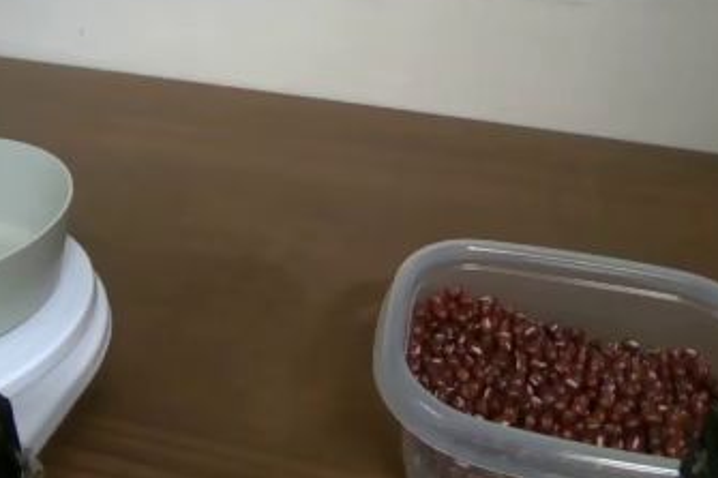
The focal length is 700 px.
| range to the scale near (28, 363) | 28.0 centimeters |
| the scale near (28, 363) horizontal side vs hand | left |
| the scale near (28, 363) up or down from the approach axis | down |
